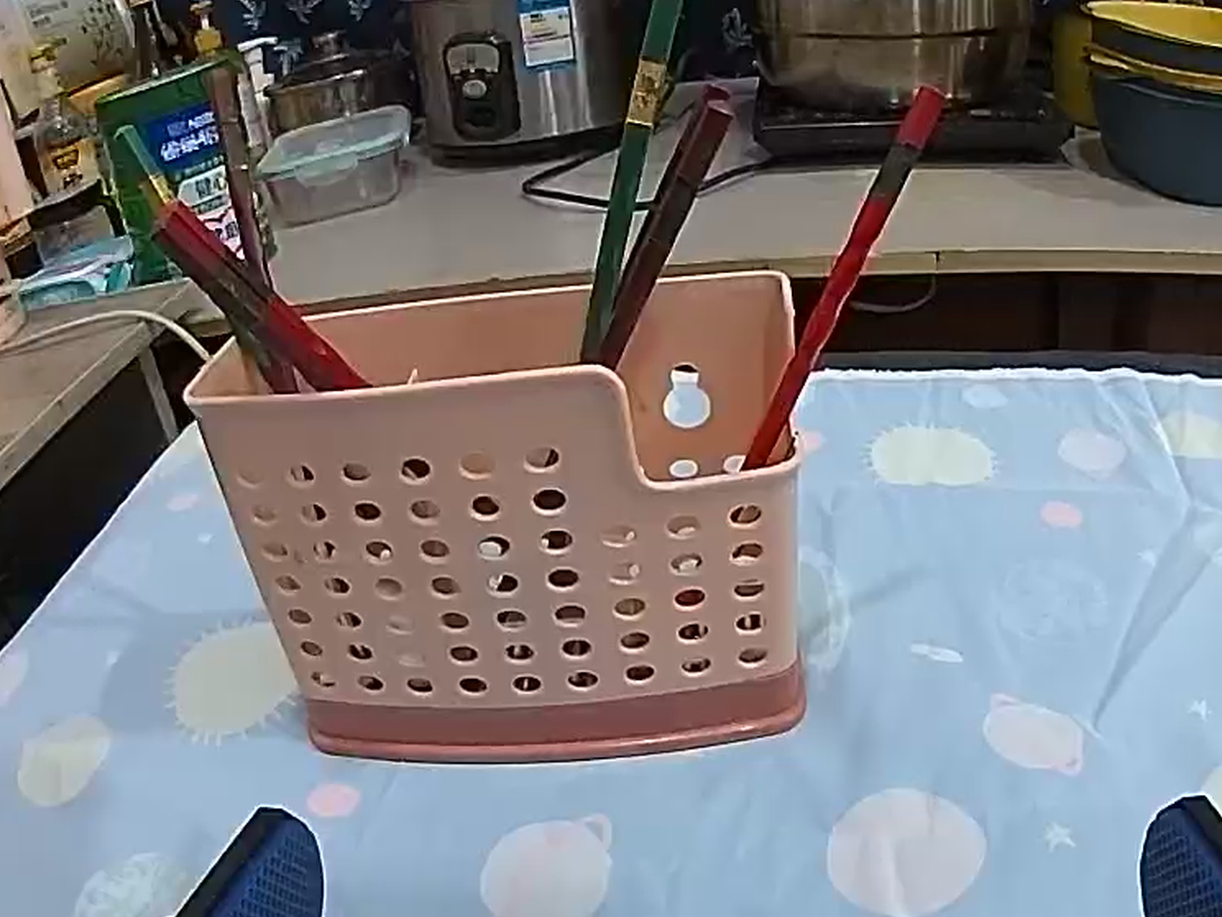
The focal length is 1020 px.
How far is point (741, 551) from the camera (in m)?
0.315
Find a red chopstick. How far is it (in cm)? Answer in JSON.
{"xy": [923, 115], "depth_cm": 29.3}
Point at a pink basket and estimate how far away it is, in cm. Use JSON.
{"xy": [477, 567], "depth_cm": 30.3}
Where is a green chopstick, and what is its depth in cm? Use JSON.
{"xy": [649, 92], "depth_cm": 24.5}
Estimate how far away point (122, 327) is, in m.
0.636
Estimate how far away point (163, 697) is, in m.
0.372
